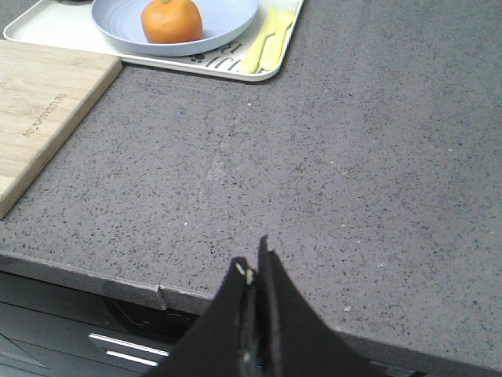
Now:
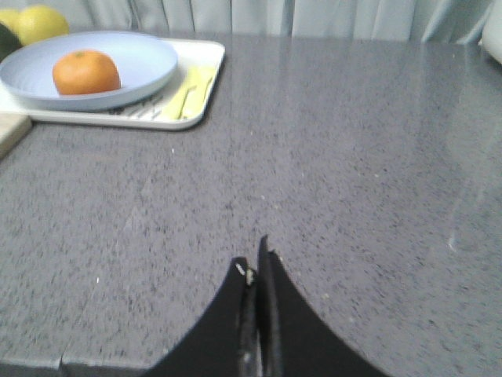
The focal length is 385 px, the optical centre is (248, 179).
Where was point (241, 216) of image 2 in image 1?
[310, 179]
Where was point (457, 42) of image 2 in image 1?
out of view
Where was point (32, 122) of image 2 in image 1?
[122, 63]
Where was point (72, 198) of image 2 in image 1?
[161, 145]
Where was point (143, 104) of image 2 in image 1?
[223, 52]
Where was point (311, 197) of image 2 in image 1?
[378, 166]
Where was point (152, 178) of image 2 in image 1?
[230, 132]
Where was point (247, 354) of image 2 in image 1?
on the gripper
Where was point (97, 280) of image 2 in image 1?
[185, 223]
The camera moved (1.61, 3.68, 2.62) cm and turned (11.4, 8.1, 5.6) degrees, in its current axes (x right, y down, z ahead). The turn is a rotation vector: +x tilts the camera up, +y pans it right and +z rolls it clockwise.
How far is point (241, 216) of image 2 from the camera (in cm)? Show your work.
In image 1: (310, 179)
Lens distortion: small
Corrected for the turn = (310, 179) rotated by (-11.4, -8.1, -5.6) degrees = (259, 253)
Shift in y = 253 - 216 = 37 px
Pixels from centre = 253 - 179 = 74 px
Depth = (focal length * move down - pixels from centre * move ahead) / shift = (385 * 3.68 - 74 * 2.62) / 37 = (1416.8 - 193.88) / 37 = 1222.92 / 37 = 33.1 cm
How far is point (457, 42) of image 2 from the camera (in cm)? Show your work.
In image 1: out of view, so can't triangulate
Depth by eye ~ 69.9 cm
